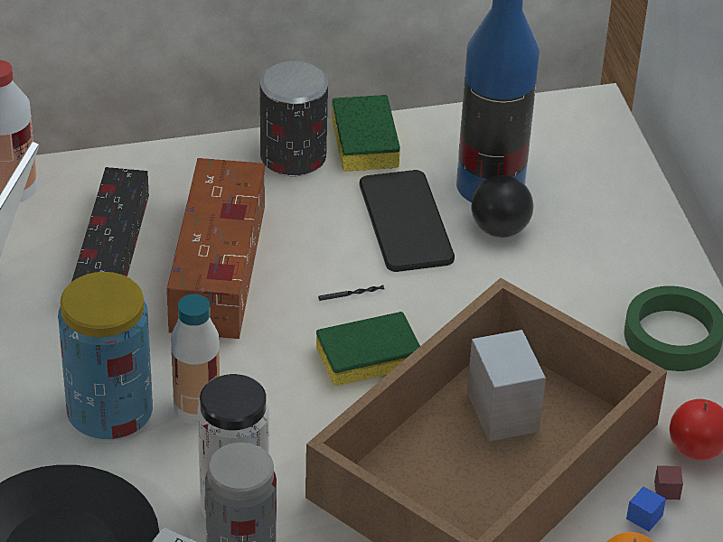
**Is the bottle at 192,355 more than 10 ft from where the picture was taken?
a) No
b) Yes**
a

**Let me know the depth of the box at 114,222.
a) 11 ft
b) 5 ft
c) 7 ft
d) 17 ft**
c

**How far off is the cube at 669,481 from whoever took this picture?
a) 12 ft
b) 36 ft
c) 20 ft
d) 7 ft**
d

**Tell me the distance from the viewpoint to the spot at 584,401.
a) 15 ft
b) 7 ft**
b

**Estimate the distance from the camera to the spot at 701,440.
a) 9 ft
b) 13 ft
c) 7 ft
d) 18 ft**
c

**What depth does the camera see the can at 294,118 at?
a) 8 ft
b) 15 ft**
a

